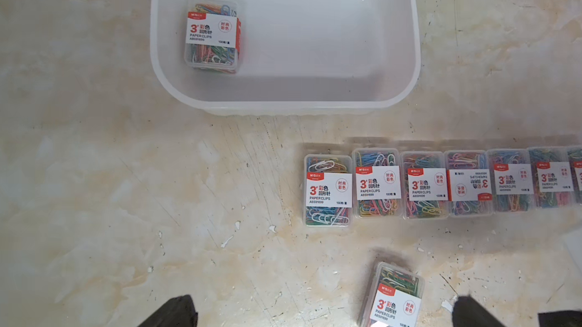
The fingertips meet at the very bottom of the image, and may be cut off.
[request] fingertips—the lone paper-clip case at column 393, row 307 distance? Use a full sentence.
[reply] The lone paper-clip case at column 393, row 307 is located 8.3 inches from the end effector's fingertips.
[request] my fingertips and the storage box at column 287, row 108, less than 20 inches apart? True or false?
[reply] True.
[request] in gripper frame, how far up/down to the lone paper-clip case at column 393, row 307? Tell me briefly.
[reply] Shift 6.2 inches down.
